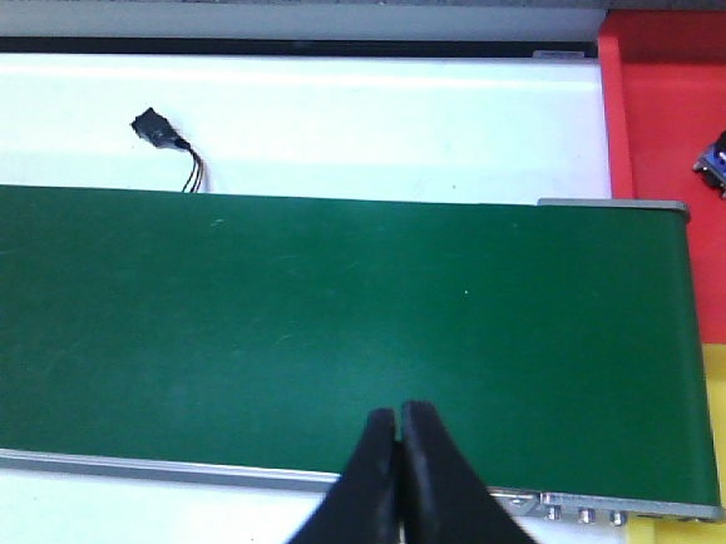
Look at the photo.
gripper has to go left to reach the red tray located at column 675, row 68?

Nope.

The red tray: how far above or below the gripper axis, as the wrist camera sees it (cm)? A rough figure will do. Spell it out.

Six centimetres up.

